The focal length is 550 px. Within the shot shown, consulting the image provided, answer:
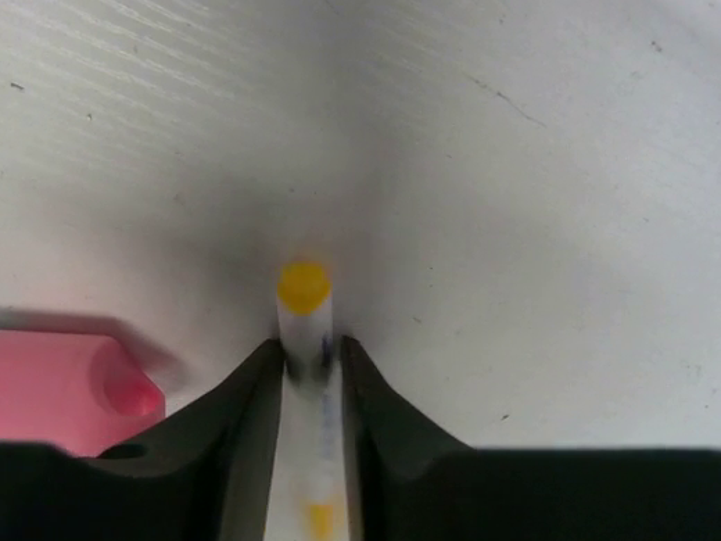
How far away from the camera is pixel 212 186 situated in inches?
4.58

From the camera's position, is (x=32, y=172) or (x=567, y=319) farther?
(x=567, y=319)

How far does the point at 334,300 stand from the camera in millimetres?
137

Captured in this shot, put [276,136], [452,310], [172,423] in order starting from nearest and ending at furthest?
[172,423] → [276,136] → [452,310]

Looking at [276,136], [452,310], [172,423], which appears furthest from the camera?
[452,310]

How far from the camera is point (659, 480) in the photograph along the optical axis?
0.033 m

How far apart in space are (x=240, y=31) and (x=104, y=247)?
0.198 feet

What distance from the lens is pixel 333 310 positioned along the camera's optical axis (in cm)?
13.9

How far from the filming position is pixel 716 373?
15.8 cm

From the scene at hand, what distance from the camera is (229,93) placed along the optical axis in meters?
0.104

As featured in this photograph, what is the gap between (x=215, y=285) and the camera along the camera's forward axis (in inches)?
5.23

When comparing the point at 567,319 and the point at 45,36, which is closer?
the point at 45,36

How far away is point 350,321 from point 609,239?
0.065 meters

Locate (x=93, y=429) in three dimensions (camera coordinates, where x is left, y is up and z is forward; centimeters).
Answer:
(5.9, -3.5, 11.5)

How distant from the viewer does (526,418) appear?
0.168 metres

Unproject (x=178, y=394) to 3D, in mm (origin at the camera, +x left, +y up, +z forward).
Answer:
(54, -37, 157)

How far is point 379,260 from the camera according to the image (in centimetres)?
13.0

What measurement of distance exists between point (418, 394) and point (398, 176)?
0.072 metres

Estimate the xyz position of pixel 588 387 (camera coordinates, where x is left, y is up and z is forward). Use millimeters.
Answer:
(-67, -34, 160)

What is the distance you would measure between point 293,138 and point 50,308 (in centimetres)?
8.0

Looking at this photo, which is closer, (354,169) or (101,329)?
(354,169)

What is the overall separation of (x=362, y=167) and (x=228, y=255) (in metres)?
0.039

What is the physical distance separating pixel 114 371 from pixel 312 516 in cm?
10.9
